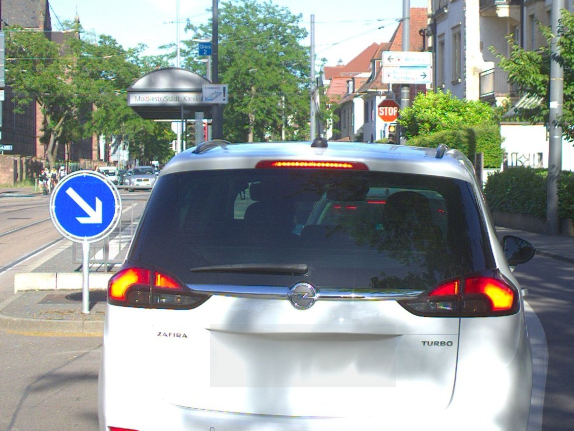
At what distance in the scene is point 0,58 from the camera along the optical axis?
69.6 metres

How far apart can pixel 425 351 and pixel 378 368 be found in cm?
20

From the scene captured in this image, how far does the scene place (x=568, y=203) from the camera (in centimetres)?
3450

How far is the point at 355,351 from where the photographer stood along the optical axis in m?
6.30

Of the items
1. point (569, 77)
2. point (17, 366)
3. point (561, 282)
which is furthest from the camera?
point (569, 77)

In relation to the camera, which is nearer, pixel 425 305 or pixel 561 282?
pixel 425 305

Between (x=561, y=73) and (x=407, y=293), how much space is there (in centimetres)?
3071

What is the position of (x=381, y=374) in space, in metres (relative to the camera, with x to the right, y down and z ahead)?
(0.35, 0.59, 6.09)

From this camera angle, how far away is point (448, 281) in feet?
20.5

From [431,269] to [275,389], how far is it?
76 cm

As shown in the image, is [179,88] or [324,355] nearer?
[324,355]

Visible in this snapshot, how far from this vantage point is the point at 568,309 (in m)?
18.0

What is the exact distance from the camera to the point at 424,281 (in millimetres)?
6268

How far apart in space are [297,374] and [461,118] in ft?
168

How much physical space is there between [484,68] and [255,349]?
61269 mm

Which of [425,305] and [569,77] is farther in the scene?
[569,77]

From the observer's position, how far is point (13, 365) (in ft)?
40.7

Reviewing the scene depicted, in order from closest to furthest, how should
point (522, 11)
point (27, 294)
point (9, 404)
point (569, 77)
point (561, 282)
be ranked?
point (9, 404) < point (27, 294) < point (561, 282) < point (569, 77) < point (522, 11)

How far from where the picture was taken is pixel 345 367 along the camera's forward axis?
626 centimetres

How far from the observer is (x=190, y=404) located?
635 centimetres

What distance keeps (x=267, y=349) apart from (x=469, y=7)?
2537 inches

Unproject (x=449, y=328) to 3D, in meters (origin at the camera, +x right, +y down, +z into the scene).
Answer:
(0.62, 0.43, 6.22)

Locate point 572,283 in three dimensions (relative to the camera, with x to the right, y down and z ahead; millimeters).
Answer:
(3843, 900, 21884)
